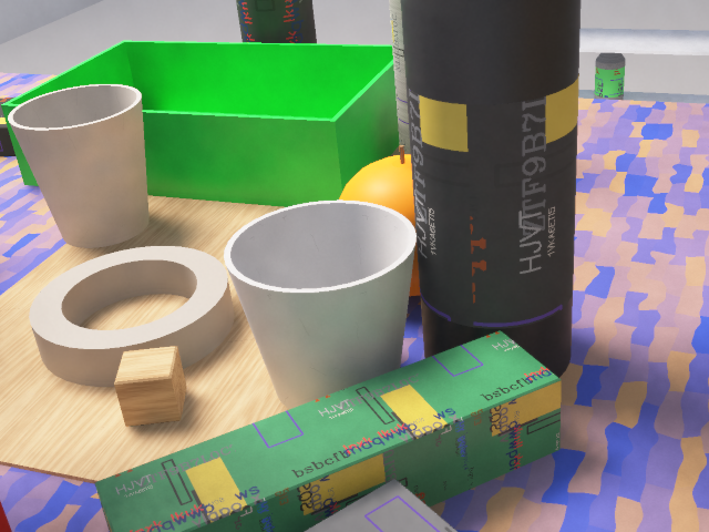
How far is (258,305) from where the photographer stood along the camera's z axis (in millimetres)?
410

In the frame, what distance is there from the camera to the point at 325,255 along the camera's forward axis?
478 mm

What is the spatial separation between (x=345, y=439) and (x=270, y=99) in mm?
493

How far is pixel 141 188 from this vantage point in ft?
2.065

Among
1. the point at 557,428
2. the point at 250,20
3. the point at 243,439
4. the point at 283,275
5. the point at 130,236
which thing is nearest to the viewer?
the point at 243,439

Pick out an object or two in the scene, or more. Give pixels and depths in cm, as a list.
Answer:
- cup (88,161): 58.8 cm
- bin (247,143): 64.1 cm

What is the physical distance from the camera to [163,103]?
2.798 feet

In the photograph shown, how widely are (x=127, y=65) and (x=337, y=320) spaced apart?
52.4 centimetres

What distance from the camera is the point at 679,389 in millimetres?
443

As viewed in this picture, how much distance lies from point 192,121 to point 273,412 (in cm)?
27.2

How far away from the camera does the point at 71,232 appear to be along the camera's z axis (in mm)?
623

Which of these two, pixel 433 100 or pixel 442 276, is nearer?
pixel 433 100

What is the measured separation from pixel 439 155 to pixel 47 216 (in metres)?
0.390

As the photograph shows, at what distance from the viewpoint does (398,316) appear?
0.427 m

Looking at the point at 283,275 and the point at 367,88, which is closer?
the point at 283,275

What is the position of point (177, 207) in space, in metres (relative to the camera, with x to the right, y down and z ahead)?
(-0.129, -0.042, 0.672)

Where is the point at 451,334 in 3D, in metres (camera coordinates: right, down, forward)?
(0.047, 0.033, 0.444)

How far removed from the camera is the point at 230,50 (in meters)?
0.800
